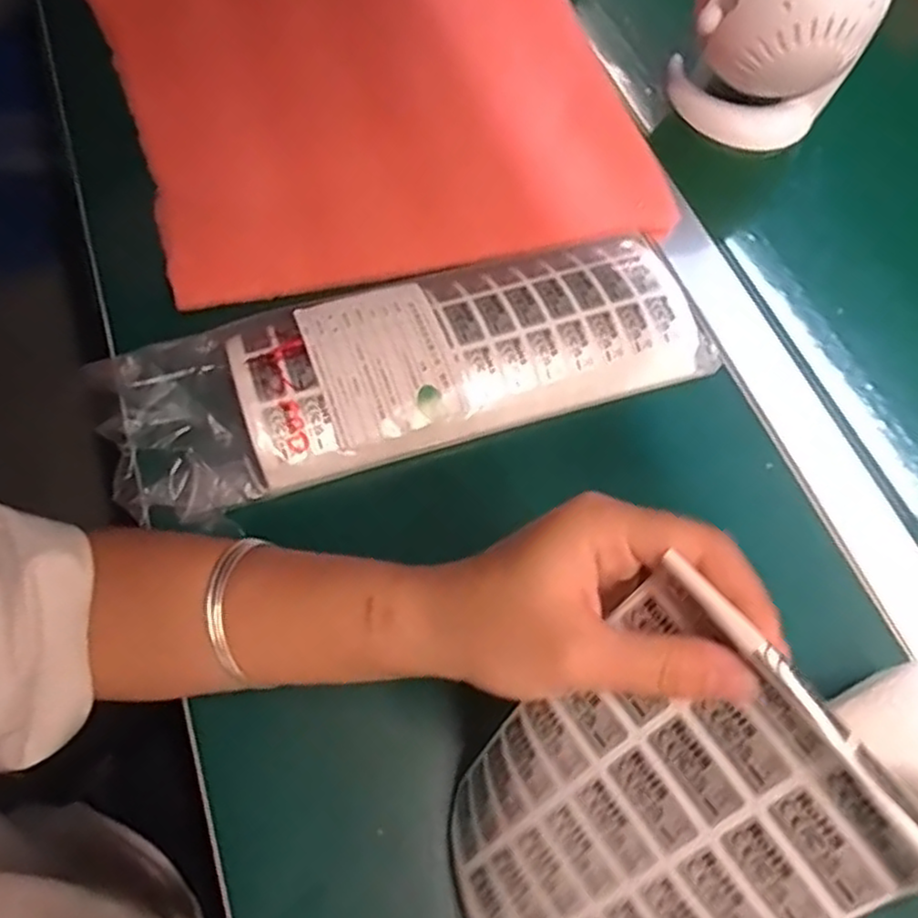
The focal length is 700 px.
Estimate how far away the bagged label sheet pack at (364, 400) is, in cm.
40.7
